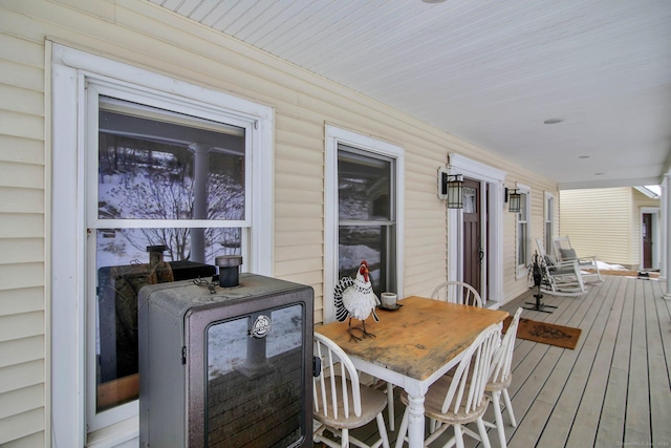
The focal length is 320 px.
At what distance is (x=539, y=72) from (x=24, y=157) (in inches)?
119

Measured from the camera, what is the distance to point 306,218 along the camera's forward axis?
2.33 meters

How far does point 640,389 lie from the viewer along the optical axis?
2.91 metres

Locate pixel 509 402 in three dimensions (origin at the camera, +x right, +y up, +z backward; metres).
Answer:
(1.29, -1.33, -2.40)

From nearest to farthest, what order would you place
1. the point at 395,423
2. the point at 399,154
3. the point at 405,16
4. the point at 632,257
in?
1. the point at 405,16
2. the point at 395,423
3. the point at 399,154
4. the point at 632,257

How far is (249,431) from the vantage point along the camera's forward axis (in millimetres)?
1249

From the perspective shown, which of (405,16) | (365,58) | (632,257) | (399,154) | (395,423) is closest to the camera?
(405,16)

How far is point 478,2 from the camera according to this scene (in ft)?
5.11

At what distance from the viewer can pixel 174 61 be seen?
166 centimetres

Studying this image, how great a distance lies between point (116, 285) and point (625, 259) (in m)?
15.8

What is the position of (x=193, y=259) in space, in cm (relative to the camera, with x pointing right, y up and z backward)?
(-78, -20, -178)

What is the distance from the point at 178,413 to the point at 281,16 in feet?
6.07

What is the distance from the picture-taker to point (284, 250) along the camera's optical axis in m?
2.18

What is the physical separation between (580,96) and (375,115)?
1762 mm

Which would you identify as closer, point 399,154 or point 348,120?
point 348,120

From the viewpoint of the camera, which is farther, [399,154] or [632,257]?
[632,257]

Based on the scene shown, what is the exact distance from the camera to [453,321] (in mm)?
2379

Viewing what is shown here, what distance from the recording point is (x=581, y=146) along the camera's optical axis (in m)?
4.82

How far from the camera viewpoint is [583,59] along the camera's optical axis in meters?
2.13

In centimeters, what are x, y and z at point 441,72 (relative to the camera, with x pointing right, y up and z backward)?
(77, 110, -235)

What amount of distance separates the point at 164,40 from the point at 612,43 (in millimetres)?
2543

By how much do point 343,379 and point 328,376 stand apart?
2.65ft
